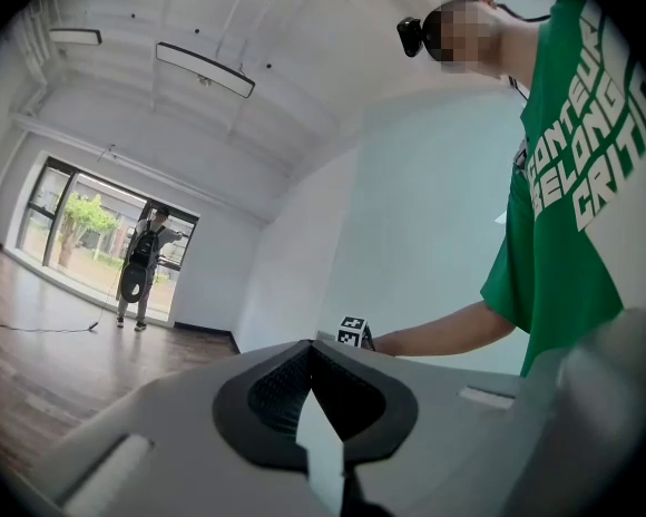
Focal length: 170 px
Report the depth value at pixel [234, 154]. Give it in metres. Number only. 2.34
I'd like the distance from the camera to pixel [204, 262]. Give it in metres. Number only. 2.23
Seen from the camera, which is farther off, pixel [346, 139] or pixel [251, 226]? pixel [251, 226]
Compared to pixel [427, 205], how much farther from the lens is pixel [268, 159]? Give it in metres. Number only. 1.86
Please verify whether the lens is less than 0.5 m from pixel [398, 129]. Return a boolean. False
